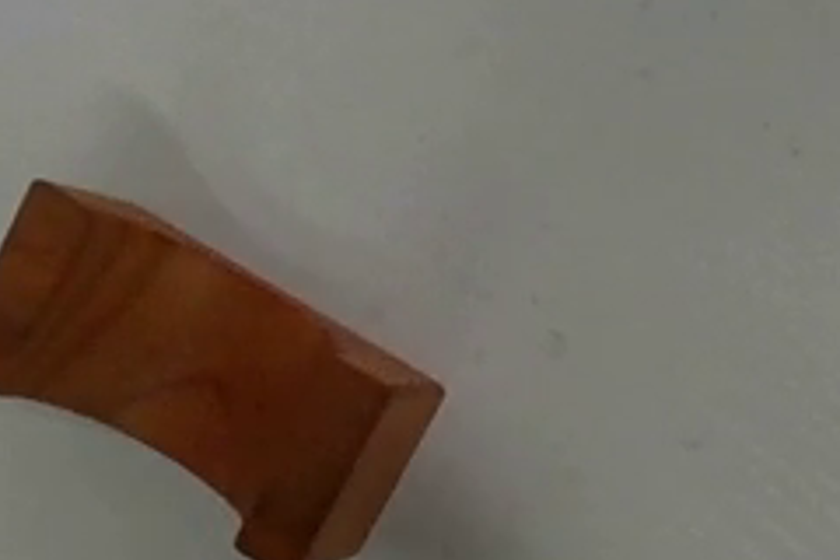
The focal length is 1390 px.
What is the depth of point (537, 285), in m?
0.201
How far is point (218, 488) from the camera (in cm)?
19.8
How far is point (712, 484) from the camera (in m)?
0.198
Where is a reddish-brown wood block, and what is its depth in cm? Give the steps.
Location: (120, 320)
Endpoints: (151, 443), (250, 274)
Size in the image = sqrt((250 - 151)^2 + (443 - 274)^2) = 196 px
Real size ≈ 2.8 cm
Depth = focal length * real size / size in the image = 1390 * 2.8 / 196 = 19.9 cm
